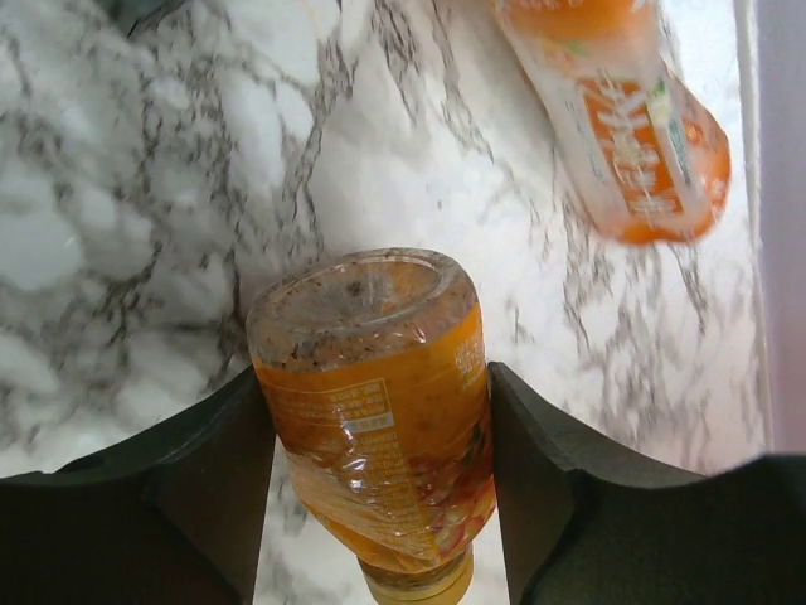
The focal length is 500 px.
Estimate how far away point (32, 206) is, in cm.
12.3
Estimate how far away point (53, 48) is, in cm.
11.8
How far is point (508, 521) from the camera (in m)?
0.115
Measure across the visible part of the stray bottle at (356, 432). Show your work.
Actual size ≈ 5.4 cm
Edges: (281, 440), (490, 420)
Size in the image = √((490 − 281)² + (440 − 420)²) = 210 px
